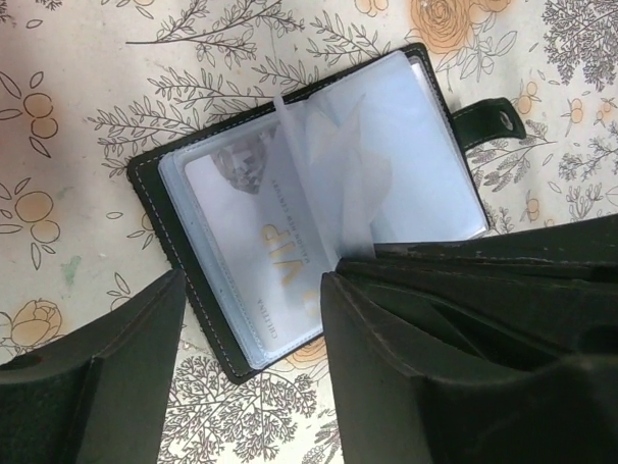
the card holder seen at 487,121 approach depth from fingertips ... 10.6 centimeters
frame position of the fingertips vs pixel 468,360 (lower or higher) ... higher
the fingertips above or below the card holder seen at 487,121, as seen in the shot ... below
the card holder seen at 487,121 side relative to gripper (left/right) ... right
